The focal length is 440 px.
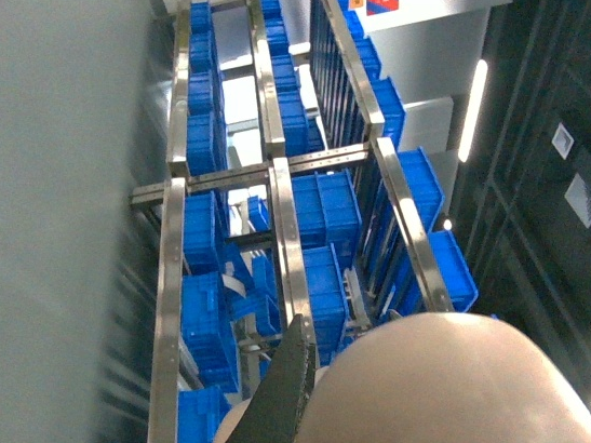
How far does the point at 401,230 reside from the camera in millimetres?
1902

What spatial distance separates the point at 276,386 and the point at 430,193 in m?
2.038

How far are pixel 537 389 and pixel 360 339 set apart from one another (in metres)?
0.034

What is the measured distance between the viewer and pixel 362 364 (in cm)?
8.4

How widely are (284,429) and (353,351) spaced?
0.075 feet

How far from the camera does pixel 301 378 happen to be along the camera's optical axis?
8.7cm

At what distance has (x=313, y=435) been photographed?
0.074m

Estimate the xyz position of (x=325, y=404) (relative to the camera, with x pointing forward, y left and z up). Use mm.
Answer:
(79, -6, -34)

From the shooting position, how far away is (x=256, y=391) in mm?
84

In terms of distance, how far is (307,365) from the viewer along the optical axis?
0.097 meters

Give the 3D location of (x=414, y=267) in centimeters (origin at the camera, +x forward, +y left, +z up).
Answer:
(178.7, -49.2, -19.0)

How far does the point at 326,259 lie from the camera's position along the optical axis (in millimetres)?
1885

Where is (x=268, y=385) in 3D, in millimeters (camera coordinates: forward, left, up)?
(85, 5, -32)

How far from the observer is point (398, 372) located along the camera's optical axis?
8.0 centimetres

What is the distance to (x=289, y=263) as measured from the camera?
1846mm
